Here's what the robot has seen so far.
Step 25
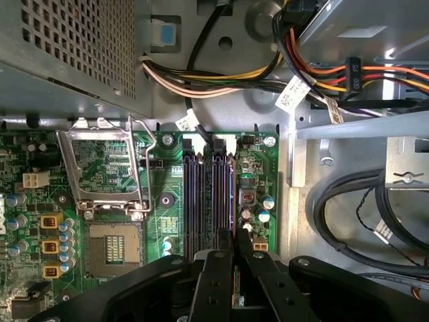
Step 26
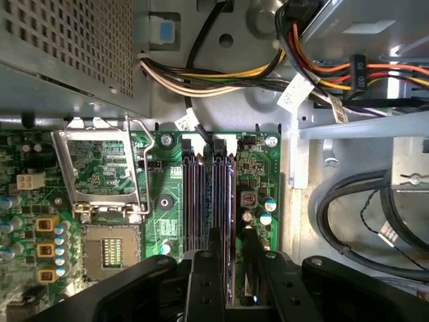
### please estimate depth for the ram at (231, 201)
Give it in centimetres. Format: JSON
{"value_cm": 17.5}

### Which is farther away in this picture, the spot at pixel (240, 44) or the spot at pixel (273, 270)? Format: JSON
{"value": "spot at pixel (240, 44)"}

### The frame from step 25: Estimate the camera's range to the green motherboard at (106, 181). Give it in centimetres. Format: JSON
{"value_cm": 18.9}

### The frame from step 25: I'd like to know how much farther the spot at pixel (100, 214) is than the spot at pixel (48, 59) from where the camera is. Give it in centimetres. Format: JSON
{"value_cm": 12.0}

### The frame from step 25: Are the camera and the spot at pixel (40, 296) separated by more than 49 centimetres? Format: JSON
{"value": false}

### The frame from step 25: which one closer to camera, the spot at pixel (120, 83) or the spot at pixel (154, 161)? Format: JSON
{"value": "spot at pixel (120, 83)"}

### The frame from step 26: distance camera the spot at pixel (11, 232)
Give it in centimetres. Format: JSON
{"value_cm": 18.6}

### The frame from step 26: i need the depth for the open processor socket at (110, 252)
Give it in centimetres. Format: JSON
{"value_cm": 18.8}

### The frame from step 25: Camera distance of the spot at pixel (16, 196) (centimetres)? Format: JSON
{"value_cm": 18.4}

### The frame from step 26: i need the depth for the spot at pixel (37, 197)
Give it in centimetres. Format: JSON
{"value_cm": 18.5}

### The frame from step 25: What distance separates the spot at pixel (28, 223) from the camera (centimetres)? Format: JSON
{"value_cm": 19.2}

